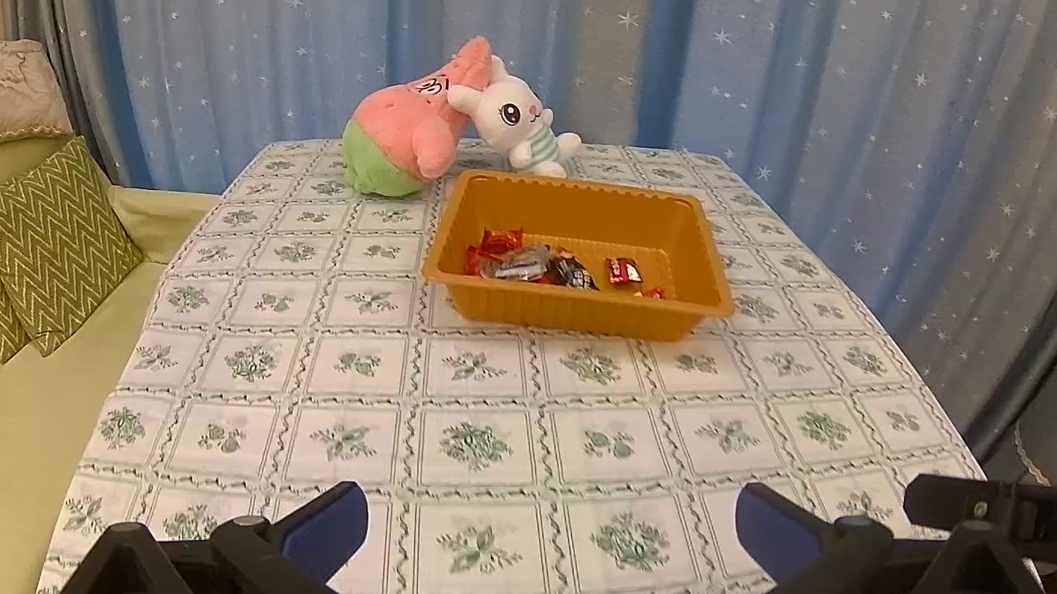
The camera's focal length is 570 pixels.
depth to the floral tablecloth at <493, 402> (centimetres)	44.8
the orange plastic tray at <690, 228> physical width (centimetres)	27.1
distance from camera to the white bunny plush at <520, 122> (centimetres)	67.8
